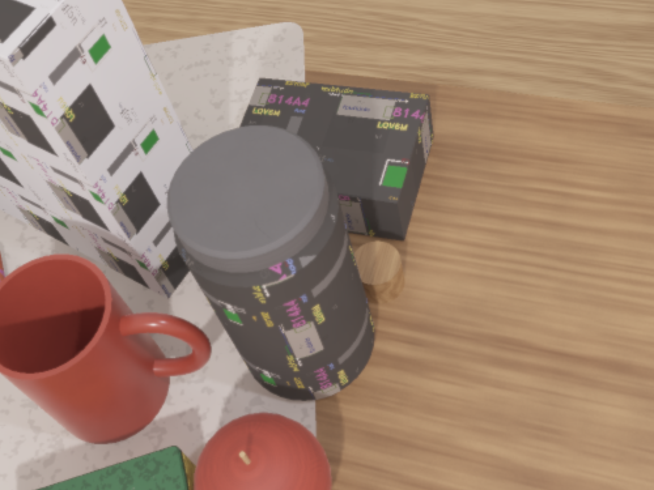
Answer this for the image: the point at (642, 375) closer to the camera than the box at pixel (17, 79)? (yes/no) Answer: No.
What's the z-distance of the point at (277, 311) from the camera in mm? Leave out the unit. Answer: 391
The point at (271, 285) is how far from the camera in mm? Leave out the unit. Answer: 373
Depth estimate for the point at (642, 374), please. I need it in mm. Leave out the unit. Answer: 461
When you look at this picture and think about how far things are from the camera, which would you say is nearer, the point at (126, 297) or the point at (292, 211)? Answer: point at (292, 211)
